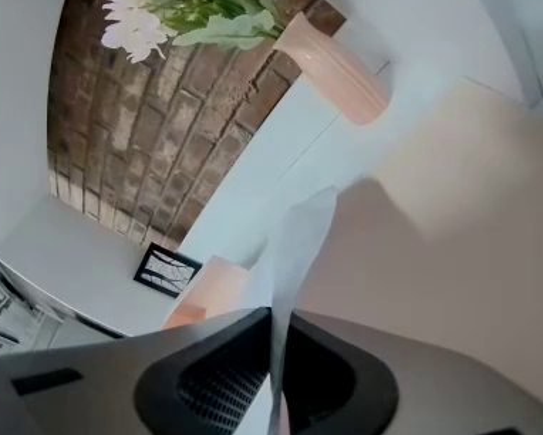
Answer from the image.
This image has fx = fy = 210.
What's the distance between the spot at pixel (172, 58) and the spot at pixel (364, 111)?
1. 733 mm
2. 346 mm
2.
Need depth of the spot at pixel (364, 111) from the camera.
1. 127 mm
2. 203 mm
3. 322 mm
2.
Given 300 mm, is the spot at pixel (98, 165) nearer the camera than that?
1. No
2. Yes
1.
Which one is less deep in the scene, the spot at pixel (431, 71) or the spot at pixel (115, 178)?
1. the spot at pixel (115, 178)
2. the spot at pixel (431, 71)
2.
Depth of the spot at pixel (373, 64) from the viewer?
1. 1054 mm
2. 233 mm
3. 637 mm
4. 385 mm
2.
